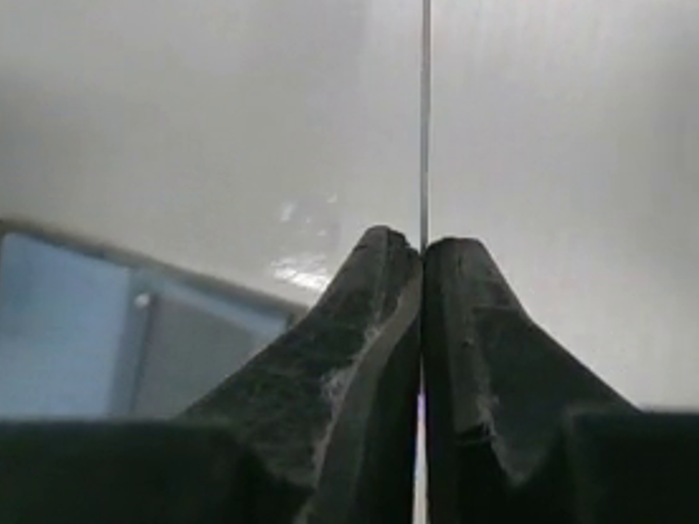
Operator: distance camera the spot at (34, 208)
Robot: Roughly 43.5 centimeters from the viewpoint.
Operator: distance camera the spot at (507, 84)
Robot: Roughly 34.2 centimeters from the viewpoint.
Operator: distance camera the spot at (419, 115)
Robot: Roughly 35.8 centimeters from the viewpoint.
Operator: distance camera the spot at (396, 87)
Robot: Roughly 36.0 centimeters from the viewpoint.
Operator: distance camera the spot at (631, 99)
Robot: Roughly 32.5 centimeters from the viewpoint.
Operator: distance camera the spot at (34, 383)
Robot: Roughly 43.7 centimeters from the viewpoint.
